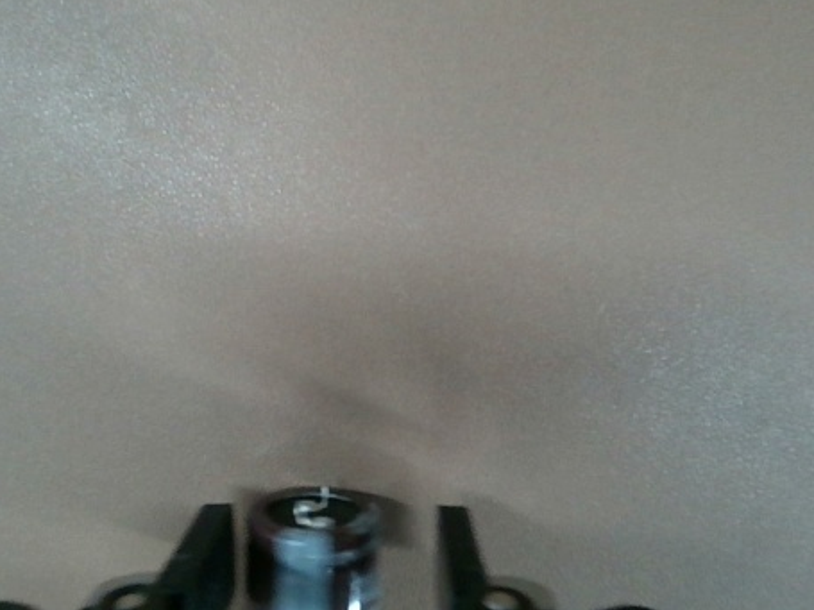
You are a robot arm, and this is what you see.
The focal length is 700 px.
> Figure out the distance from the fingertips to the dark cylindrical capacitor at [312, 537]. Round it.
3cm.
